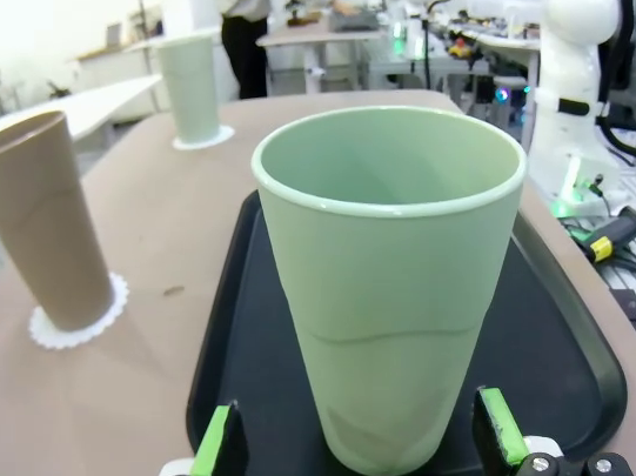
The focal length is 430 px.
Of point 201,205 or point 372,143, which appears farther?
point 201,205

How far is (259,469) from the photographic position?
0.201 metres

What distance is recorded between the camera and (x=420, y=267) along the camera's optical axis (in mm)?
105

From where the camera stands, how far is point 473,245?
0.105m

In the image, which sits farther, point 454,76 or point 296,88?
point 296,88

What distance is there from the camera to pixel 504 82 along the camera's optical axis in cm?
260.6

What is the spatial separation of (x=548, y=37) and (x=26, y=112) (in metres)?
1.592

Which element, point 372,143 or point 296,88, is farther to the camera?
point 296,88

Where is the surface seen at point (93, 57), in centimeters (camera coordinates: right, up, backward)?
(-216.1, 176.2, -348.0)

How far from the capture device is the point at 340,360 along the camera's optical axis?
13.6cm

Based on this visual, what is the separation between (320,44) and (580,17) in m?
1.542

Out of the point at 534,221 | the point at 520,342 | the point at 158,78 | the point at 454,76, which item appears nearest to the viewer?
the point at 520,342

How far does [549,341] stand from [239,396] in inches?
8.14

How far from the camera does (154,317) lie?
12.23 inches

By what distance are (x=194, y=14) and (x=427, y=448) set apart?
149.64 inches

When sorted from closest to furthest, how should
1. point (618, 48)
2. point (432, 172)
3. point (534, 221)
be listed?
point (432, 172) → point (534, 221) → point (618, 48)

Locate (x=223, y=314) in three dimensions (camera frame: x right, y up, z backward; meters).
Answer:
(-0.067, -0.053, -0.295)

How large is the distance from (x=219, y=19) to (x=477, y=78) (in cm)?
265.8

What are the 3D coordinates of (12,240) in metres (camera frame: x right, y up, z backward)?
(-0.212, 0.002, -0.244)

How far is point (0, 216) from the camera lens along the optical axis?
230 millimetres

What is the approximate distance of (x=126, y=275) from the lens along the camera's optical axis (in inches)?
14.20

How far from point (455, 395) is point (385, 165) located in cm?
10.2

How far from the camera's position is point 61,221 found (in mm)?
259
